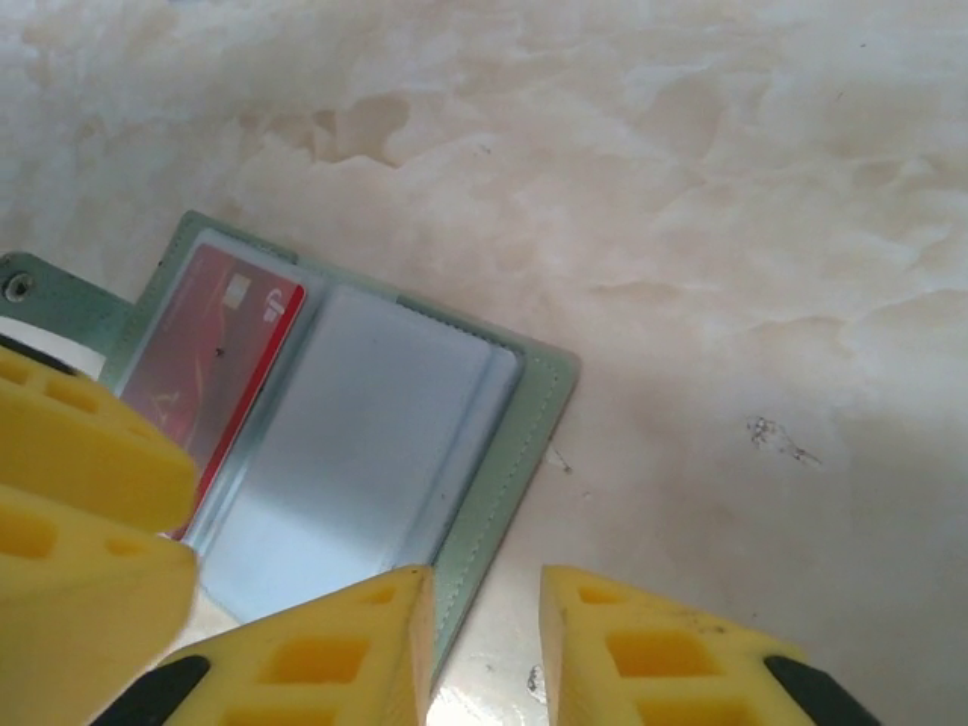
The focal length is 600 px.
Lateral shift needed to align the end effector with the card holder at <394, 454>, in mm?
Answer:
Left 24 millimetres
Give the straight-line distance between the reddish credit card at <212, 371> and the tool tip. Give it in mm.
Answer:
133 millimetres
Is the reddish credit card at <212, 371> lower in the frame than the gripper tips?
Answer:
No
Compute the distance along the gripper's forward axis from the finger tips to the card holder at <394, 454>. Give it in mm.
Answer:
64 millimetres
